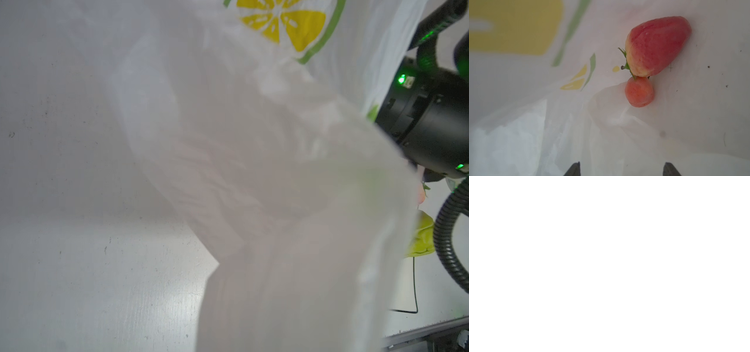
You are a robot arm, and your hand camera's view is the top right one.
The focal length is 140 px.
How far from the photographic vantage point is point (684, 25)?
0.134 metres

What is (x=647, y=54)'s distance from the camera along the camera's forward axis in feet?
0.453

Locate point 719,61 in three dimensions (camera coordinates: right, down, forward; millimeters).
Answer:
(98, -22, 125)

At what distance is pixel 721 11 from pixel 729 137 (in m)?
0.102

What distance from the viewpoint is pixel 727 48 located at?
0.389 ft

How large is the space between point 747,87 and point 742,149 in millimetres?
46

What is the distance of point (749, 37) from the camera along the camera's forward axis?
10.6 cm

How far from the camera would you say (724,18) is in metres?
0.119

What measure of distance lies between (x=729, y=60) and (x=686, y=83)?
0.145 ft

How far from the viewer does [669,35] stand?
13.1cm

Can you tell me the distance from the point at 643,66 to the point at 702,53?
2.26 inches

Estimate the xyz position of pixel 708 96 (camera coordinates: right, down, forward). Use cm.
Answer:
(9.4, 0.8, 13.4)

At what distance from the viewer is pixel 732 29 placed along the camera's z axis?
115 mm

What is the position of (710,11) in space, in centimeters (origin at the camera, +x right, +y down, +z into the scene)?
(9.4, -6.6, 12.9)

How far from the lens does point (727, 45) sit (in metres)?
0.118

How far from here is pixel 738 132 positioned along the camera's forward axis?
4.48 inches

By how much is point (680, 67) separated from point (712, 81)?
36 millimetres
